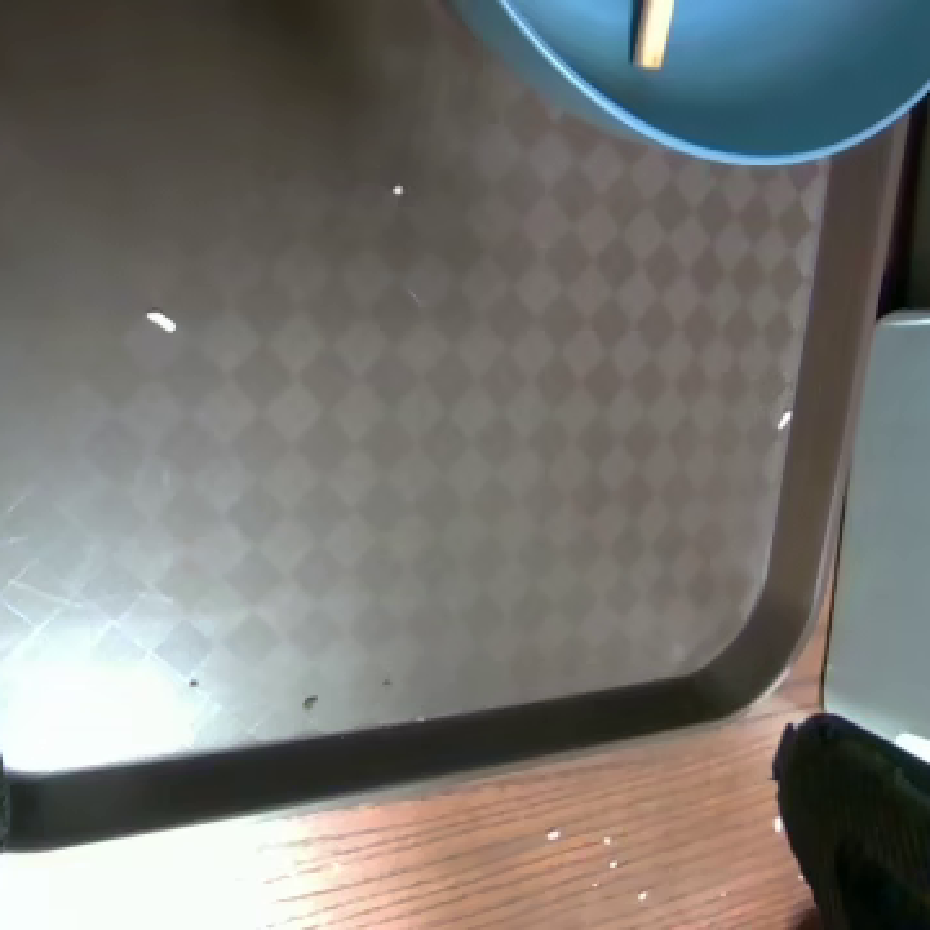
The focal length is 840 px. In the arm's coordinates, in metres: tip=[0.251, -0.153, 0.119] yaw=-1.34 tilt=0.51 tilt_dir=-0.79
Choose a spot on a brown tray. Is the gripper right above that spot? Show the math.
Brown tray: pixel (365, 538)
Spot straight below the gripper: (163, 508)
Offset right in the image: about 0.054 m
Offset up in the image: about -0.014 m
Image right, in the arm's axes = (cos(yaw), sin(yaw)) = (cos(-1.34), sin(-1.34)) = (0.229, -0.973)
Image up, in the arm's axes = (-sin(yaw), cos(yaw)) = (0.973, 0.229)
Move = offset right * image right + offset up * image up = 0.054 * (0.229, -0.973) + (-0.014) * (0.973, 0.229) = (-0.001, -0.056) m
New position = tip + move = (0.251, -0.153) + (-0.001, -0.056) = (0.250, -0.209) m
Distance to move = sqrt((-0.001)^2 + (-0.056)^2) = 0.056 m
Lined up (within 0.02 m)? 0.056 >= 0.02, so no
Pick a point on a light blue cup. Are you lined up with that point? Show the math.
Light blue cup: pixel (789, 76)
Spot straight below the gripper: (163, 508)
Offset right in the image: about 0.171 m
Offset up in the image: about 0.114 m
Image right, in the arm's axes = (cos(yaw), sin(yaw)) = (cos(-1.34), sin(-1.34)) = (0.229, -0.973)
Image up, in the arm's axes = (-sin(yaw), cos(yaw)) = (0.973, 0.229)
Move = offset right * image right + offset up * image up = 0.171 * (0.229, -0.973) + 0.114 * (0.973, 0.229) = (0.150, -0.140) m
New position = tip + move = (0.251, -0.153) + (0.150, -0.140) = (0.401, -0.293) m
Distance to move = sqrt(0.150^2 + (-0.140)^2) = 0.205 m
Lined up (within 0.02 m)? 0.205 >= 0.02, so no
